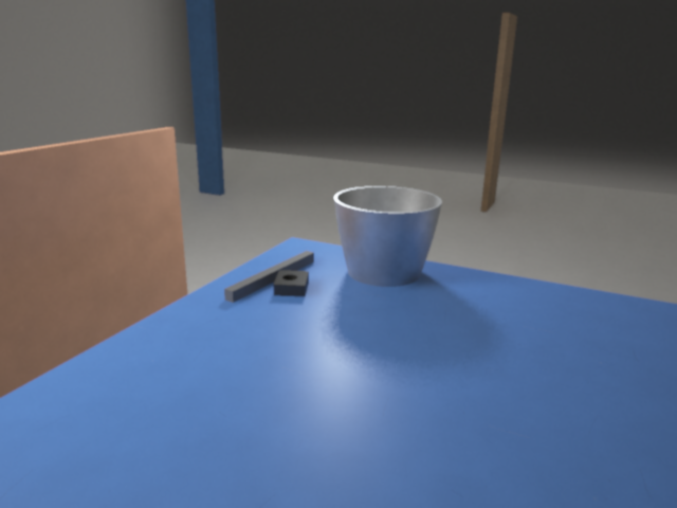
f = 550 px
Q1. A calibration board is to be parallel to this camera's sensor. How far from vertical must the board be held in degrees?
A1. 20 degrees.

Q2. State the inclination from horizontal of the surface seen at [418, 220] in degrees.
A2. 83 degrees.

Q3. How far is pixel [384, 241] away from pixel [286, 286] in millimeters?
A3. 199 millimetres.

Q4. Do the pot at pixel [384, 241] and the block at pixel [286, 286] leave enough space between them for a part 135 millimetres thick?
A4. No.

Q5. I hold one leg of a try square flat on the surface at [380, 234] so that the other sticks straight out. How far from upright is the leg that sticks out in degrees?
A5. 81 degrees.

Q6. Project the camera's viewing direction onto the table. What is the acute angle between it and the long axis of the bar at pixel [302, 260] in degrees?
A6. 32 degrees.

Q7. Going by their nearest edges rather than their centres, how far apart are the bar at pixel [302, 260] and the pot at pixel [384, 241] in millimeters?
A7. 74 millimetres.

